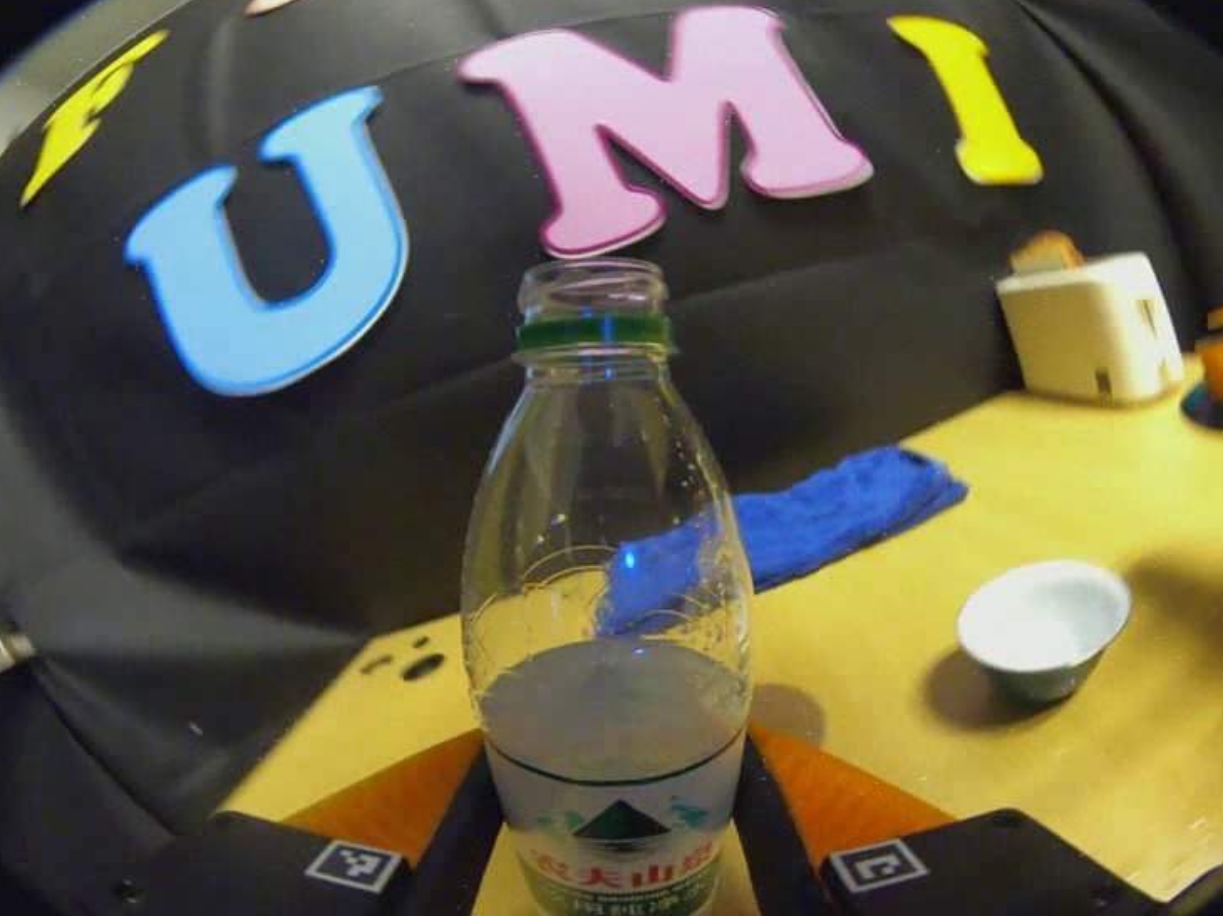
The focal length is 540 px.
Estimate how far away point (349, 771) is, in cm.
32.6
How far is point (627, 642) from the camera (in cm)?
9.0
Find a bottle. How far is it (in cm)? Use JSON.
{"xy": [608, 585], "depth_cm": 9.0}
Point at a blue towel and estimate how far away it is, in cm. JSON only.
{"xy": [883, 488], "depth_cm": 44.1}
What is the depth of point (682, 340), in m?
0.49
